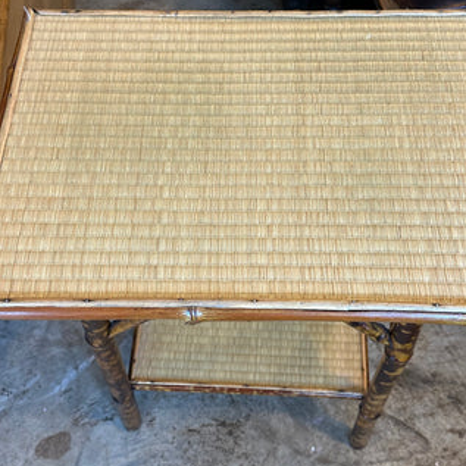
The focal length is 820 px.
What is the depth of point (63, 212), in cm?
84.1
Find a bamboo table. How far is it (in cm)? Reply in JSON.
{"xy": [253, 196], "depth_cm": 85.2}
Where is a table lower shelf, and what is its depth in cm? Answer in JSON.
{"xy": [250, 357], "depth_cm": 119.6}
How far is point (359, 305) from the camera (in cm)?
78.9
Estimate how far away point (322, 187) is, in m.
0.854
